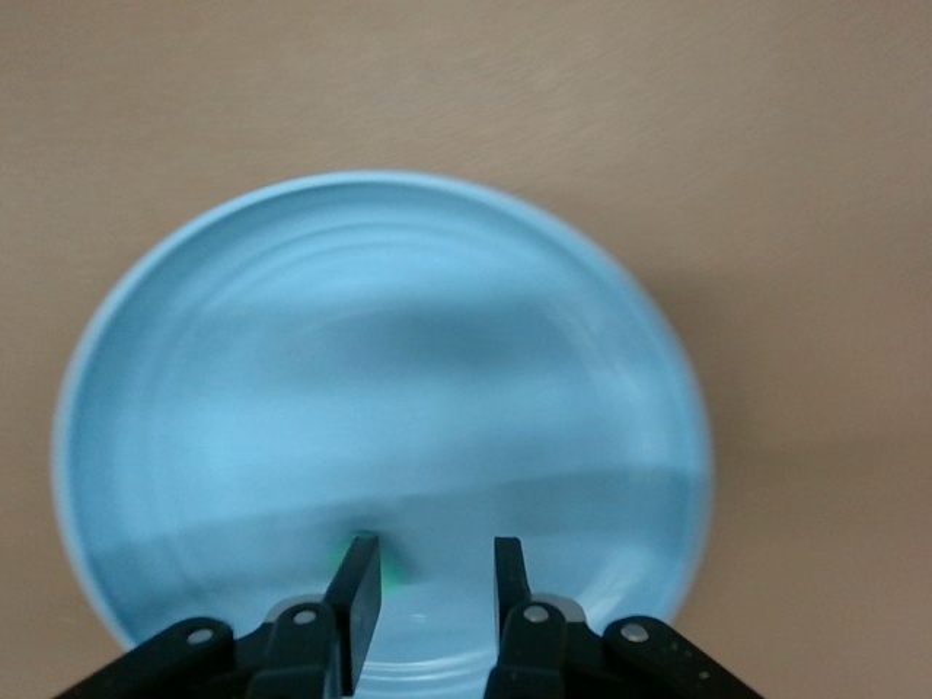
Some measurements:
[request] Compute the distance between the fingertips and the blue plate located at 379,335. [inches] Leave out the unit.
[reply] 2.9
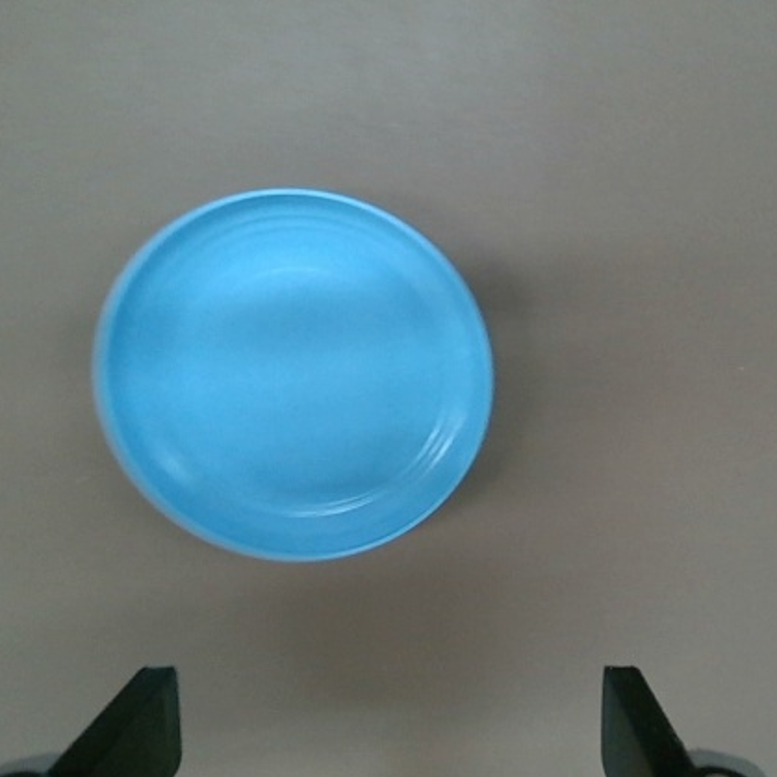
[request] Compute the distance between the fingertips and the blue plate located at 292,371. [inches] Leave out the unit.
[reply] 9.4
